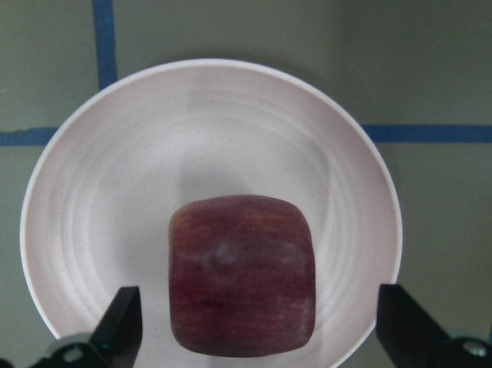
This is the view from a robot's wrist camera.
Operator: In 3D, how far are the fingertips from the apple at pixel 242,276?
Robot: ~1.2 cm
